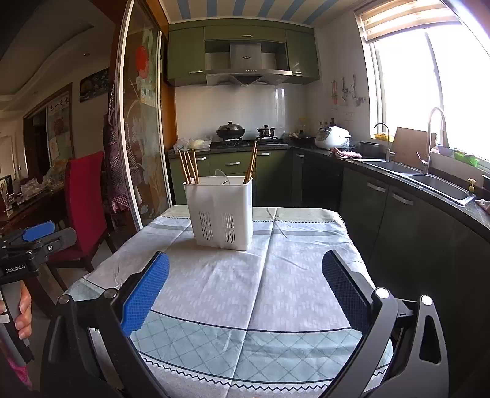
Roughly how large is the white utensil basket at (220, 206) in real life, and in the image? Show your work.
Real size ≈ 16.1 cm
Opposite edges: (217, 177), (218, 247)
Size in the image = √((218 − 217)² + (247 − 177)²) = 70 px
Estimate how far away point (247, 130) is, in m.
2.244
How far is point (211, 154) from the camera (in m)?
1.780
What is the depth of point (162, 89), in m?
1.546
